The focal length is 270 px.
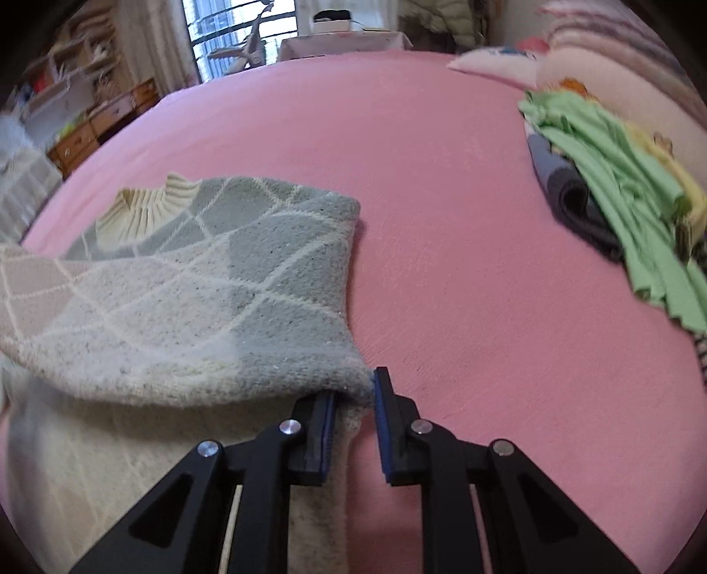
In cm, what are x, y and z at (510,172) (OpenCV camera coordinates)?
(19.0, -16.1, 26.2)

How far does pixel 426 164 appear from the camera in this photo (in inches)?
10.14

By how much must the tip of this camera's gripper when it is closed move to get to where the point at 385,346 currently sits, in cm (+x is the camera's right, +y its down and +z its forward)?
(1.7, -1.2, 2.5)

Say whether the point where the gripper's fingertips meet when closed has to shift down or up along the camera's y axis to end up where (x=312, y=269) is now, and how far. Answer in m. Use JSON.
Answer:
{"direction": "up", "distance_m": 0.057}

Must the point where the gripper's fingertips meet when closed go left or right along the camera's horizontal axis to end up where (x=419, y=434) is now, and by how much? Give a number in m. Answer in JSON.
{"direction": "right", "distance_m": 0.018}

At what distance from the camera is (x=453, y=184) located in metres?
0.24

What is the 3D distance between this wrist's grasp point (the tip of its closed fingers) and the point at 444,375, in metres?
0.05

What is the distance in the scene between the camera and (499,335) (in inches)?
6.11

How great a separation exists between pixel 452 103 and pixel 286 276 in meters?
0.50

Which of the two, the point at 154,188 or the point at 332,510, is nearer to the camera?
the point at 332,510

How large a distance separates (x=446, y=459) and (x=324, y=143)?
1.082 ft

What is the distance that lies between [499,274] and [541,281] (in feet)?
0.14

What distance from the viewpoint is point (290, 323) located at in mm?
136

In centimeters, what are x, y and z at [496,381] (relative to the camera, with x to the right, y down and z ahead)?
(8.4, 4.5, 14.0)

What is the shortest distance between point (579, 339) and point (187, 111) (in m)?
0.89

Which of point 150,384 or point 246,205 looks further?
point 246,205

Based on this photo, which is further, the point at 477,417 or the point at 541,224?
the point at 541,224

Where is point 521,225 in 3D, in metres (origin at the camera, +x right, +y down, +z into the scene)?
(0.157, -0.075, 0.212)

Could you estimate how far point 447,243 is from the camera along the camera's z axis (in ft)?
0.65

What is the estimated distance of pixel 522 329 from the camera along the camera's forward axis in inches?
6.16

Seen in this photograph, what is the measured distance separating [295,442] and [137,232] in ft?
0.93

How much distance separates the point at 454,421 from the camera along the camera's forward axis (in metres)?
0.13

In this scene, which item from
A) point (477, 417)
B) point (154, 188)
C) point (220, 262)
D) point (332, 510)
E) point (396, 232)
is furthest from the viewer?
point (154, 188)

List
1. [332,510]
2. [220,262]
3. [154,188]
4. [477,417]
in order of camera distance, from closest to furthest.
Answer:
[332,510] < [477,417] < [220,262] < [154,188]

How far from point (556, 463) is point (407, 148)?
0.33 metres

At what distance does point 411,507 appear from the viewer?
10.6cm

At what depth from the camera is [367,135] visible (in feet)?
0.97
